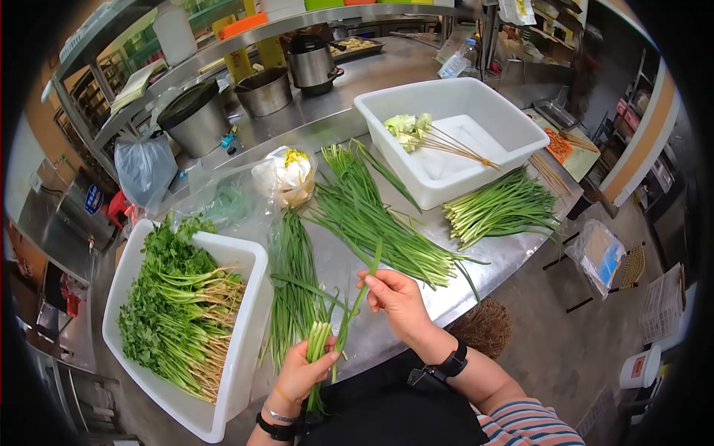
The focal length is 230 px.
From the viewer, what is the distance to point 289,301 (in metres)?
0.451

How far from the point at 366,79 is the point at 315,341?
240.3cm

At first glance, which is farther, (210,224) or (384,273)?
(210,224)

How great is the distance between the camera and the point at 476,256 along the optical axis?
18.50 inches

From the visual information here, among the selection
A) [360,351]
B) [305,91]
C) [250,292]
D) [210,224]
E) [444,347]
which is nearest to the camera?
[444,347]

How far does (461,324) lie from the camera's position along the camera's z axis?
0.627m

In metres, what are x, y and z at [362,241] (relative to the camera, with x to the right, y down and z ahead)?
(0.019, 0.041, 0.507)

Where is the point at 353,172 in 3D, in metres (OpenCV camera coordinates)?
(0.001, -0.137, 0.619)

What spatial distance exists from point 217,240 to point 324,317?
0.861 feet

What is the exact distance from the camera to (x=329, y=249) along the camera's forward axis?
1.686ft

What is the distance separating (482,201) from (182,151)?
2.931 ft

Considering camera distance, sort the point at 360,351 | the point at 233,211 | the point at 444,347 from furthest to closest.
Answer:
the point at 233,211
the point at 360,351
the point at 444,347

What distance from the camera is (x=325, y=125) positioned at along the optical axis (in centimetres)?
70.6

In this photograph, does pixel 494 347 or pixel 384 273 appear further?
pixel 494 347

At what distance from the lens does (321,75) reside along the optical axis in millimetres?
604

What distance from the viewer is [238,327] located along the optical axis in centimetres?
29.3

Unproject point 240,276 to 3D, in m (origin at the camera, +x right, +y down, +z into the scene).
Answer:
(-0.241, 0.116, 0.440)

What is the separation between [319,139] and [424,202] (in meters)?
0.385

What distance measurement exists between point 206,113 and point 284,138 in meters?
0.268

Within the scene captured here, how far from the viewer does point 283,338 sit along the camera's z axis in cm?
40.9

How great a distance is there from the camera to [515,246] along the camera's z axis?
0.467 metres

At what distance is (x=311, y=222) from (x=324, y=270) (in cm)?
13.3

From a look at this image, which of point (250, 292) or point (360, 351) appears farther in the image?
point (360, 351)
